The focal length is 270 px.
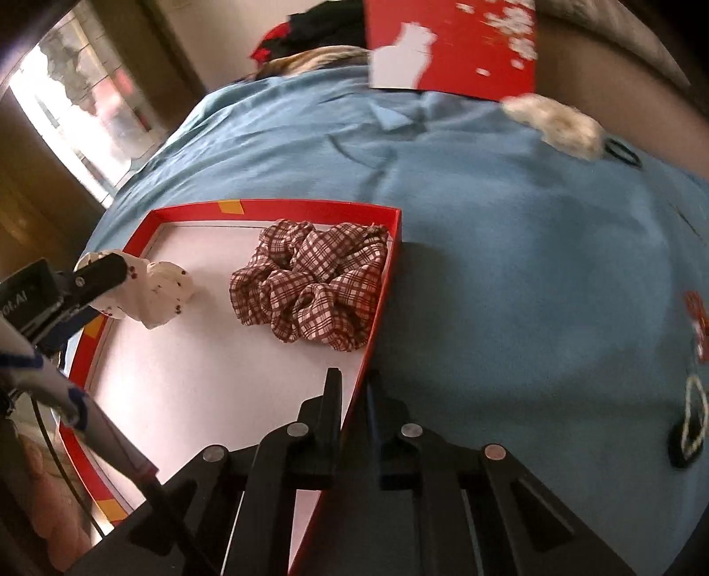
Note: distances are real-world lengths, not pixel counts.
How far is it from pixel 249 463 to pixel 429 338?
0.354ft

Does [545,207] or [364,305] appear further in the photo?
[545,207]

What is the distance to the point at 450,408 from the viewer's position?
0.400 feet

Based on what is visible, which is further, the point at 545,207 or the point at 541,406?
the point at 545,207

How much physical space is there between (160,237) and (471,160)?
0.318 m

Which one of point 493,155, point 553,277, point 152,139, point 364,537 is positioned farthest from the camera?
point 152,139

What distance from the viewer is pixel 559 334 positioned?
0.122 meters

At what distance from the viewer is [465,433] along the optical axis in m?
0.114

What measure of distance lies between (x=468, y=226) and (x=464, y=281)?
0.043 meters

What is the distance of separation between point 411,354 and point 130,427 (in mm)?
218

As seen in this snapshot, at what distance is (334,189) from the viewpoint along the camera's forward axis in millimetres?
208

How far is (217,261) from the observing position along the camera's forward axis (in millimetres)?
195

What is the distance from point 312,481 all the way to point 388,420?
32mm

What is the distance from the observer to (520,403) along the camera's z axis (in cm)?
11.3

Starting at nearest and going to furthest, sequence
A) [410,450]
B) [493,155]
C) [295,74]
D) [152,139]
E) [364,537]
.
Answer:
1. [410,450]
2. [364,537]
3. [493,155]
4. [295,74]
5. [152,139]

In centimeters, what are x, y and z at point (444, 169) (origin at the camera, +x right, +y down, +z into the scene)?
(7.8, -11.4, 19.6)

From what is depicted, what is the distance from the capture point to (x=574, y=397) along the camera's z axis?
10.5cm

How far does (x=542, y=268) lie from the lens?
0.140 m

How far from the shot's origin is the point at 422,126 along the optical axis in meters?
0.241

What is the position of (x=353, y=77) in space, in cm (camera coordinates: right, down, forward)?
(0.5, -38.2, 33.6)

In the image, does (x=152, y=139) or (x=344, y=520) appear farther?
(x=152, y=139)

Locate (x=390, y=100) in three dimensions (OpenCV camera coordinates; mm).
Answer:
(54, -272, 283)

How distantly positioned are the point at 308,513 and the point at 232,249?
18.8cm
